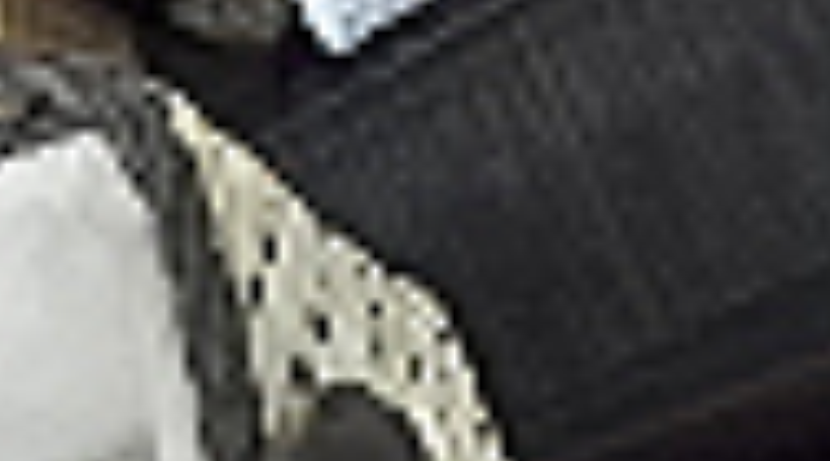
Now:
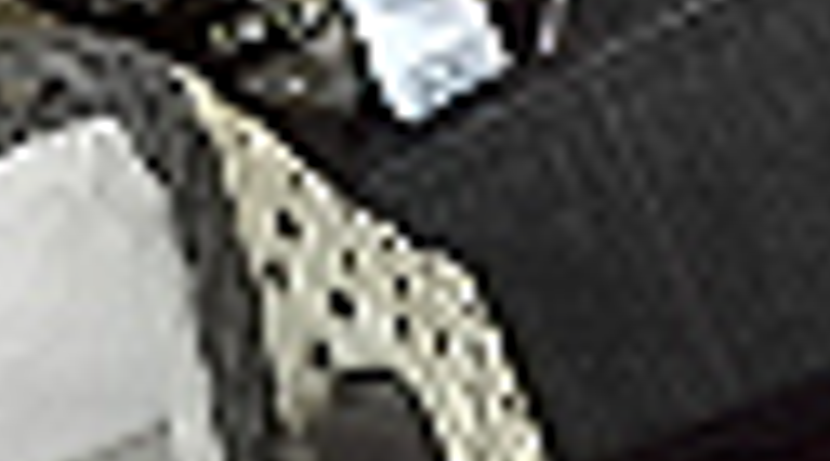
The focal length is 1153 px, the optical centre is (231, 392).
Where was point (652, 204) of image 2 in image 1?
[576, 147]
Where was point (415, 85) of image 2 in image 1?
[337, 16]
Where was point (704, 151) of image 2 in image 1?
[627, 94]
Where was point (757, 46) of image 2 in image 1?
out of view
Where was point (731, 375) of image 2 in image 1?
[654, 310]
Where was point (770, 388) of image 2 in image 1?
[692, 324]
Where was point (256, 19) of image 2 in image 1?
out of view
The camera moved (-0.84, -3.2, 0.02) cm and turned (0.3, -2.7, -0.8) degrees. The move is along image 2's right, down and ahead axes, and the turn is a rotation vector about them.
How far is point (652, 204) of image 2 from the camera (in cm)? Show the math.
Same point in image 1: (576, 147)
Lens distortion: small
Without the rotation = (576, 147) rotated by (-0.3, 2.7, 0.8) degrees = (639, 155)
Disparity in y = 155 - 204 = -49 px
Pixels from centre = 155 - 392 = -237 px
Depth = (focal length × move down - pixels from centre × move ahead) / disparity = (1153 × (-3.2) - (-237) × 0.02) / (-49) = (-3689.6 - (-4.74)) / (-49) = -3684.86 / (-49) = 75.2 cm
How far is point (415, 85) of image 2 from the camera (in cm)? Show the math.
Same point in image 1: (337, 16)
Lens distortion: small
Without the rotation = (337, 16) rotated by (-0.3, 2.7, 0.8) degrees = (397, 22)
Disparity in y = 22 - 85 = -63 px
Pixels from centre = 22 - 392 = -370 px
Depth = (focal length × move down - pixels from centre × move ahead) / disparity = (1153 × (-3.2) - (-370) × 0.02) / (-63) = (-3689.6 - (-7.4)) / (-63) = -3682.2 / (-63) = 58.4 cm
